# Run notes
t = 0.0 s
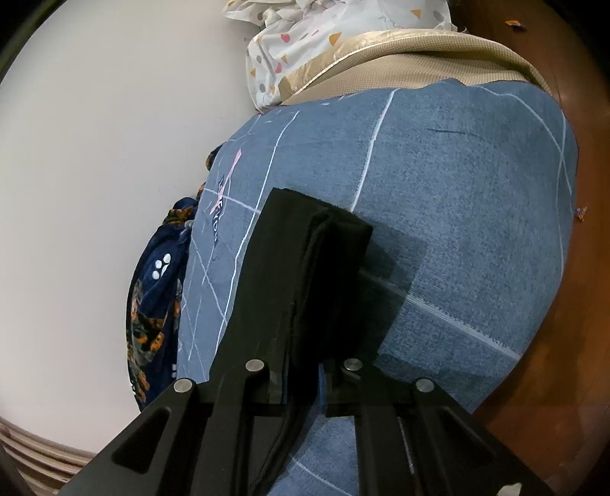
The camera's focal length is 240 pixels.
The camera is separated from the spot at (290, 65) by 358 millimeters.
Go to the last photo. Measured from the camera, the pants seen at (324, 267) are 90 millimeters away.
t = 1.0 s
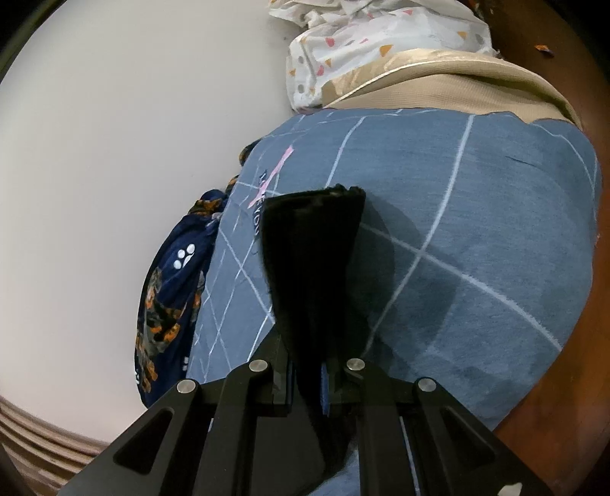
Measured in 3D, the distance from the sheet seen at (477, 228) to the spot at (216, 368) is 380 millimeters.
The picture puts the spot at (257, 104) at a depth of 511 millimeters.
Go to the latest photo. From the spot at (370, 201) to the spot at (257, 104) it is 541 millimeters.
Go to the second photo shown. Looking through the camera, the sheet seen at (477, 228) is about 91 millimeters away.
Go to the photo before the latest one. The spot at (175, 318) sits 479 millimeters from the camera.
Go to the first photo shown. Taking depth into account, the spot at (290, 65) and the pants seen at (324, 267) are 486 millimeters apart.
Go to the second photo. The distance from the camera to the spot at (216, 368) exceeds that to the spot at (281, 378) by 256 millimeters.
